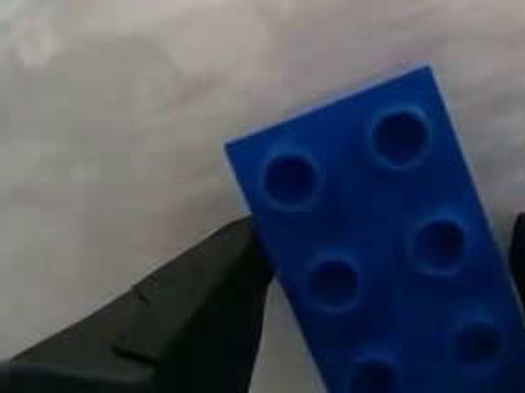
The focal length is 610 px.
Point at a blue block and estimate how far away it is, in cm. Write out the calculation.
Location: (352, 174)
Opposite edges: (305, 333), (500, 257)
Span in the image = √((500 - 305)² + (333 - 257)²) = 209 px
Actual span ≈ 3.1 cm
Depth = focal length × actual span / span in the image = 610 × 3.1 / 209 = 9.0 cm
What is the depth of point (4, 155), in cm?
10.7
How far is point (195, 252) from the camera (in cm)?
8.7
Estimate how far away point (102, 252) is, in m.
0.109
